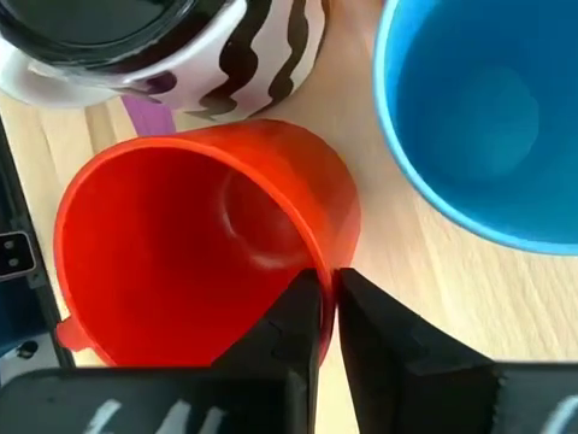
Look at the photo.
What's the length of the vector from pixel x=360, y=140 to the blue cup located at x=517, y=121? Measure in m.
Approximately 0.068m.
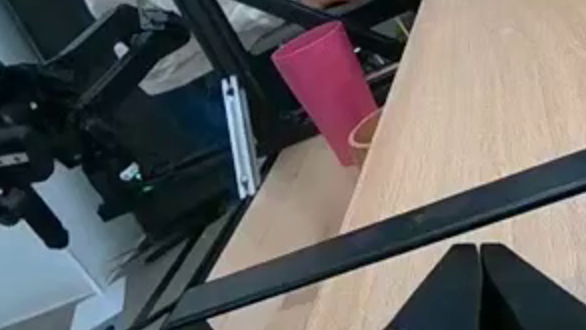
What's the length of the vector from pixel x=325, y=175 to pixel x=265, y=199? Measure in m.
Approximately 0.074m.
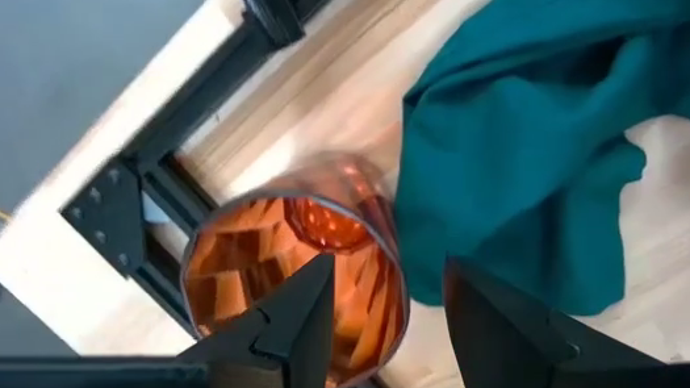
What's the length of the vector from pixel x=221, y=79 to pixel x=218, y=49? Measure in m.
Approximately 0.016m.
